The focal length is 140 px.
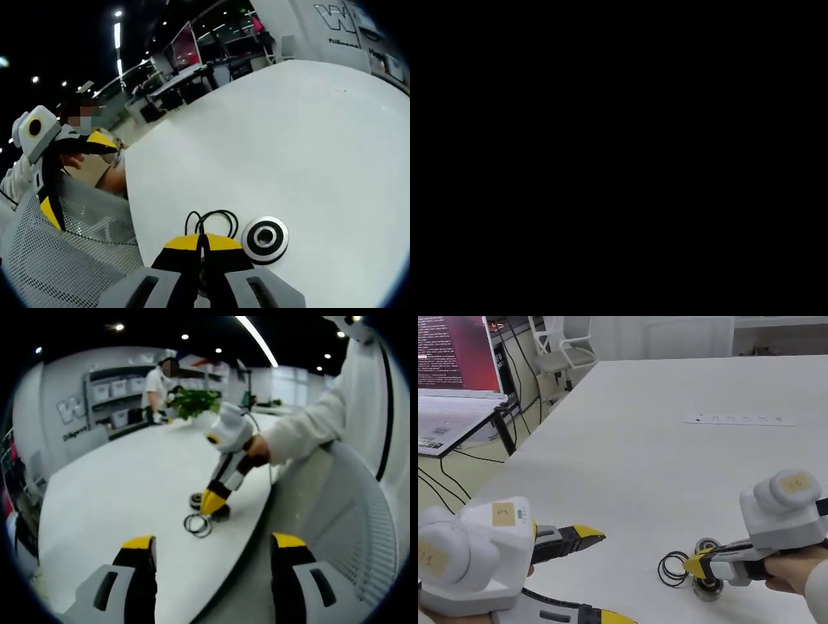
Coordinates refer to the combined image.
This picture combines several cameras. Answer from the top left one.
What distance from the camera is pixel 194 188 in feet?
0.652

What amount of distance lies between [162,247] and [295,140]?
239mm

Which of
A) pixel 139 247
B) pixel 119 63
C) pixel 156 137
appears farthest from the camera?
pixel 119 63

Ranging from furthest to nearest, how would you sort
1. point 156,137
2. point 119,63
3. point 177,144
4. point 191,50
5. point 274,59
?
point 119,63
point 274,59
point 191,50
point 156,137
point 177,144

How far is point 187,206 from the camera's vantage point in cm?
17.8

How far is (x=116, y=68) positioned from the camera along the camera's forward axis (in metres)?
3.083

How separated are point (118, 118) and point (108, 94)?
85.6 centimetres

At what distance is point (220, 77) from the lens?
1829 millimetres

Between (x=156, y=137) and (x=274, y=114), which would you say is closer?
(x=274, y=114)

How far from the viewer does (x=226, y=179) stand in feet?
0.620

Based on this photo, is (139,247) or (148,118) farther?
(148,118)

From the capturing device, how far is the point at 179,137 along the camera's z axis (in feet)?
1.128

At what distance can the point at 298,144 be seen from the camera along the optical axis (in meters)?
0.183

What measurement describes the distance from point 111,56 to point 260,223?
4492 mm

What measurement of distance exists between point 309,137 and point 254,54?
2.262 meters

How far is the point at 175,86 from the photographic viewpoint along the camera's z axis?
547 mm

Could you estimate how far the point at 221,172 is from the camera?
7.95 inches

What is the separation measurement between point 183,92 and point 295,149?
2.949 m

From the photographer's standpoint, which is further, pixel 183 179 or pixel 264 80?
pixel 264 80

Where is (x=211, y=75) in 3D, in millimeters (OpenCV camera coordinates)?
(33, -415, 687)

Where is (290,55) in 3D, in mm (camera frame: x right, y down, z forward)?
(1254, -1481, 1486)

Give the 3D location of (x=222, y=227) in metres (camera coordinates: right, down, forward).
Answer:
(0.018, 0.078, 0.139)

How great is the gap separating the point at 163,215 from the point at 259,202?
127 mm
